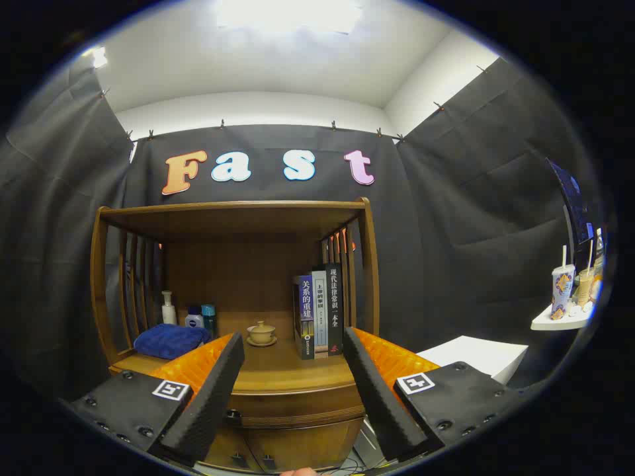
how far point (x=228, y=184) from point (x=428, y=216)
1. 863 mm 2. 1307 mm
2.
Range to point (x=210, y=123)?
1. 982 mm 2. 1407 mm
2.
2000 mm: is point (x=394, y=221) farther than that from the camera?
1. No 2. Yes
1.
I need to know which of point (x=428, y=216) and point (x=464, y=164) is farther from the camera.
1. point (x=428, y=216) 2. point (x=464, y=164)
1.
